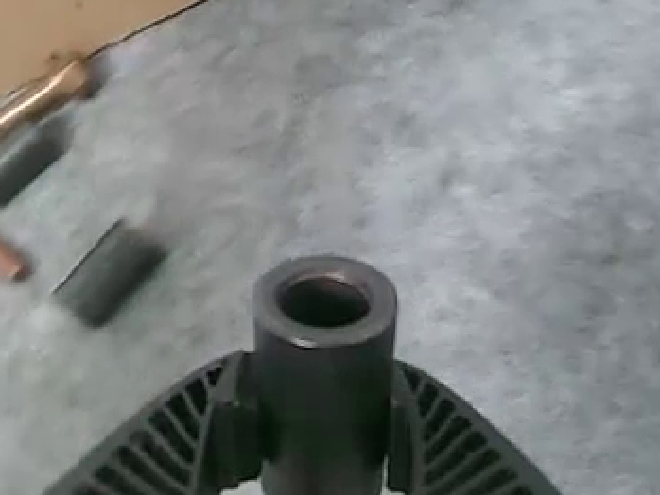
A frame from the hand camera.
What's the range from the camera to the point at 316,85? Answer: The depth is 292 mm.
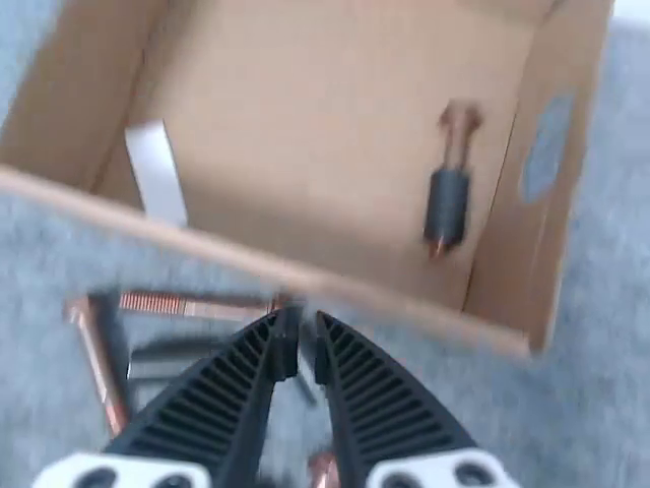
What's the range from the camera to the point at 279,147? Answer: The depth is 227 mm.
